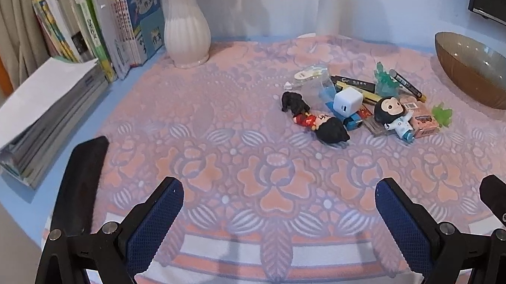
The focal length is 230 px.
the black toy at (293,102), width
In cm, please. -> 3.3 centimeters.
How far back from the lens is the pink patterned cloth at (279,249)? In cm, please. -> 17.1 centimeters.
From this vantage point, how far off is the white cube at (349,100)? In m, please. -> 0.271 meters.
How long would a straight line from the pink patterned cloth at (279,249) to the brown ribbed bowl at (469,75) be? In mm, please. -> 386 millimeters.
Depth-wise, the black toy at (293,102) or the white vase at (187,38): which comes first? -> The black toy.
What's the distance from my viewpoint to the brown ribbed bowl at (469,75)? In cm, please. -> 28.3 centimeters.
